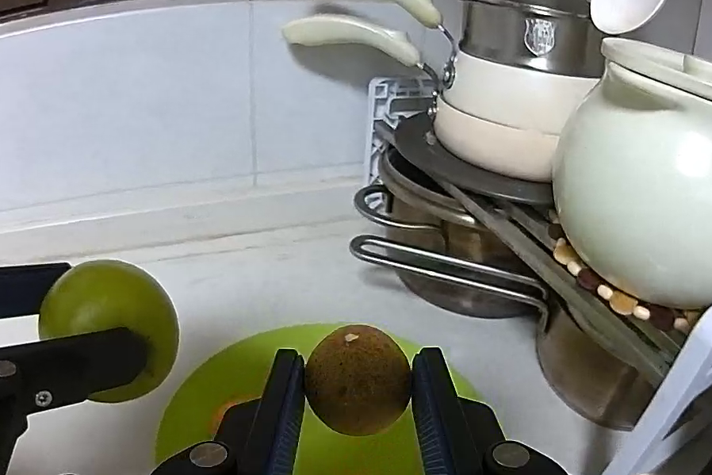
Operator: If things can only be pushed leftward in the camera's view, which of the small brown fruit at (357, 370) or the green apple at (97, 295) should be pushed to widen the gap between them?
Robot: The green apple
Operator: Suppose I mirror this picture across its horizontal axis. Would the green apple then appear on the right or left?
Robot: Left
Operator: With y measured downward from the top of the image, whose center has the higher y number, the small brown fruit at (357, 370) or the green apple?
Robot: The small brown fruit
